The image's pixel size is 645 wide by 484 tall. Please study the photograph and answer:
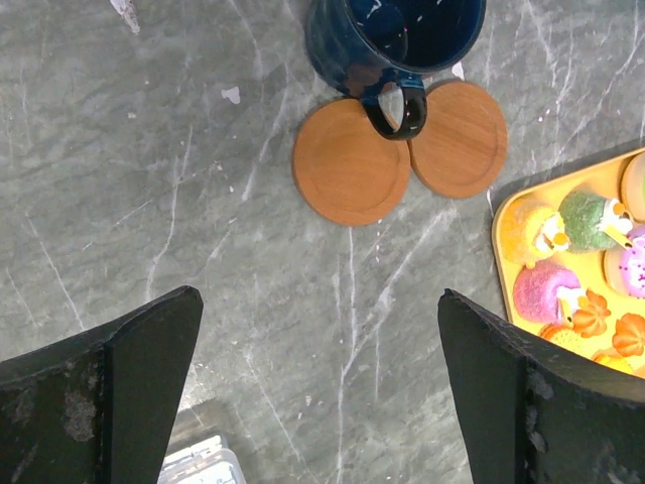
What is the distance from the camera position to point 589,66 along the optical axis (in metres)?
0.380

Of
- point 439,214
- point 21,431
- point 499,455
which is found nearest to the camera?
point 21,431

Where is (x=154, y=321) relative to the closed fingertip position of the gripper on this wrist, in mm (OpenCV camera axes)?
(-42, 2, -35)

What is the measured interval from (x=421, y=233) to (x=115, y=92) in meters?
0.233

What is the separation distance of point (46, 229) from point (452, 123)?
0.288 meters

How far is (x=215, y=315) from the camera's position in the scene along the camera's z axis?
0.976 ft

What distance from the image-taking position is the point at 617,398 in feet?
0.185

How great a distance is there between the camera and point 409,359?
347mm

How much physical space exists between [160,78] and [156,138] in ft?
0.124

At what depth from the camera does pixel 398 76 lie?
0.243m

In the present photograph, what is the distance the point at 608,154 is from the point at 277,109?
0.312 meters

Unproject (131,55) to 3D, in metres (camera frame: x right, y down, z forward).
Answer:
(-0.117, -0.114, 0.269)

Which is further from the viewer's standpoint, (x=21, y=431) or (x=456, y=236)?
(x=456, y=236)

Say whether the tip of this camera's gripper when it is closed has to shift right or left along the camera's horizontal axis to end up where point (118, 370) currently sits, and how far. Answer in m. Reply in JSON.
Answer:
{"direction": "left", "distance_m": 0.042}

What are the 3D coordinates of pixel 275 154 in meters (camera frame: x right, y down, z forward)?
(-0.032, -0.060, 0.301)

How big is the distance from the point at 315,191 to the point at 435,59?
11.4 centimetres

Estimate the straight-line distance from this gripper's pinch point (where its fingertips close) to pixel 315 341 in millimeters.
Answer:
181

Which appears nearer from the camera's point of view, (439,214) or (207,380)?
(207,380)

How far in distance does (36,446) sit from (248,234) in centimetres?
23.3

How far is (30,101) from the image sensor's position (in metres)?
0.255

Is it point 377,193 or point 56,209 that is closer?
point 56,209

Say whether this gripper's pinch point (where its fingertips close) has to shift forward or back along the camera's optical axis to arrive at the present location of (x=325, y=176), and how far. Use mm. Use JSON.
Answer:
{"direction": "forward", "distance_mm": 157}

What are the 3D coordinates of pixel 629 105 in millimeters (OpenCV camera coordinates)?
(290, -129, 399)

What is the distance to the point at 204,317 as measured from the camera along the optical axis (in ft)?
0.969

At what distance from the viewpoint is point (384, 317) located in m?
0.337

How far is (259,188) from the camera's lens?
30.0 cm

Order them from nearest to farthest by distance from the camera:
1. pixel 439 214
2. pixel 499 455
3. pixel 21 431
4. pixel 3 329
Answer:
pixel 21 431 < pixel 499 455 < pixel 3 329 < pixel 439 214
